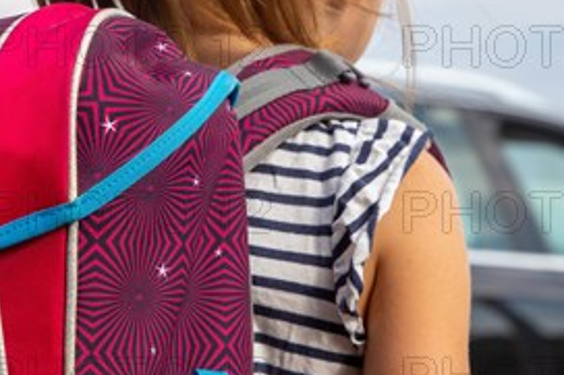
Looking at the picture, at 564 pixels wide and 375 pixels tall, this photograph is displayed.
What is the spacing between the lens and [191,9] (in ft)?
6.69

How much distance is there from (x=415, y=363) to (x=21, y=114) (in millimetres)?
452

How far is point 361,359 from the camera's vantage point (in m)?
1.89

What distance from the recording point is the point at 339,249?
186 centimetres

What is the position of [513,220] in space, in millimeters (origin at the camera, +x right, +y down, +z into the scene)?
(771, 110, 6384)

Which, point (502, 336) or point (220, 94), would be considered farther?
point (502, 336)

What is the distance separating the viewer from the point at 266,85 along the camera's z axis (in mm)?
1922

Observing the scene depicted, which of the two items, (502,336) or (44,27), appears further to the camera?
(502,336)

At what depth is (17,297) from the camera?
1685mm

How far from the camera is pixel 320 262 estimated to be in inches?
74.0

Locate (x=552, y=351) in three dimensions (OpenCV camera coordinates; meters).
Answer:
(0.88, 0.53, 6.27)

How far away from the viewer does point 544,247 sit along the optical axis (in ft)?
21.2

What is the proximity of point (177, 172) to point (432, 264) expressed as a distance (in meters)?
0.27

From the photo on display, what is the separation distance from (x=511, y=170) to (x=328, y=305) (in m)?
4.73

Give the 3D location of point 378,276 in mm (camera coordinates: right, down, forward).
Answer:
(93, 86, 1853)

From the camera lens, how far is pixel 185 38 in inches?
80.4

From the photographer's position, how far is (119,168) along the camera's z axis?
172cm

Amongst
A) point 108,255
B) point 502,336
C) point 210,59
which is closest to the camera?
point 108,255

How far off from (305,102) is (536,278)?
4.52 m

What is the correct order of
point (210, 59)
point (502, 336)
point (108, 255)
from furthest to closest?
point (502, 336)
point (210, 59)
point (108, 255)

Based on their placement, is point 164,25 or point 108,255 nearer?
point 108,255

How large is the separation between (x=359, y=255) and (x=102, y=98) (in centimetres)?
30

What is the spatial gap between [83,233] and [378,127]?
1.21ft
